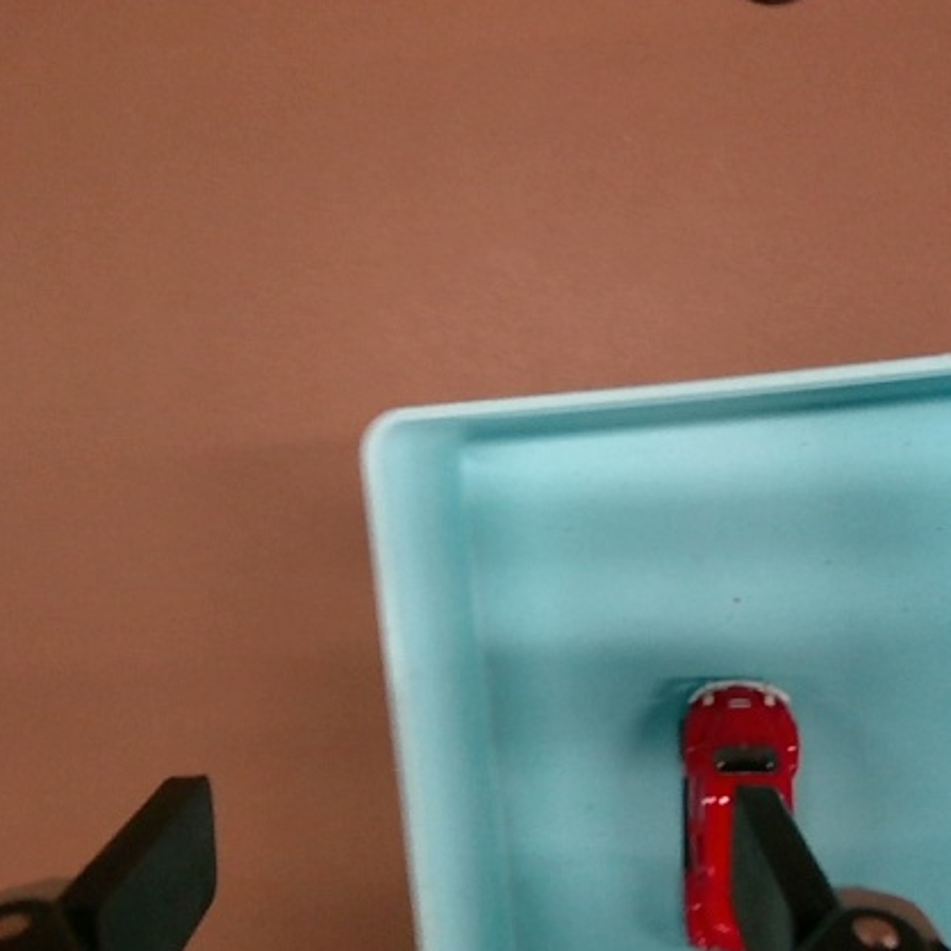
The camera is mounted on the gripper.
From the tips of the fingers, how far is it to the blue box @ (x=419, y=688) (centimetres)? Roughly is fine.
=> Around 13 centimeters to the blue box @ (x=419, y=688).
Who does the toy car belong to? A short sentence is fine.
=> I can't tell who owns the toy car from this photo.
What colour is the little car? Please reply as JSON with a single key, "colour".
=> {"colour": "red"}
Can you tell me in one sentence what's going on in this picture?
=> A small toy car sits in a shallow, open container on a plain brown surface, with two dark gripper fingers reaching in from the bottom of the view.
